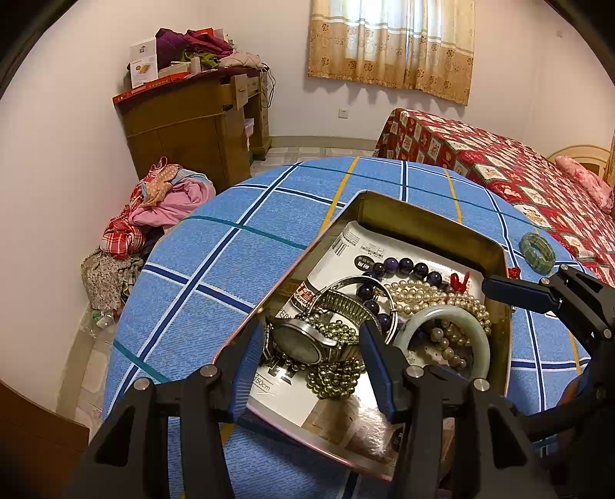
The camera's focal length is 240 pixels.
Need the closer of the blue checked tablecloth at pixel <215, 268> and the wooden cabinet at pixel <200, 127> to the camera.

The blue checked tablecloth

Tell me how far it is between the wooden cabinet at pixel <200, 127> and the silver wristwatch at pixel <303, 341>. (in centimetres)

Approximately 109.3cm

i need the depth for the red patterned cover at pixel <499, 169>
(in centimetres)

Approximately 46.6cm

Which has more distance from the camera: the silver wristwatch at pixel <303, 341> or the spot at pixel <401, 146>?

The spot at pixel <401, 146>

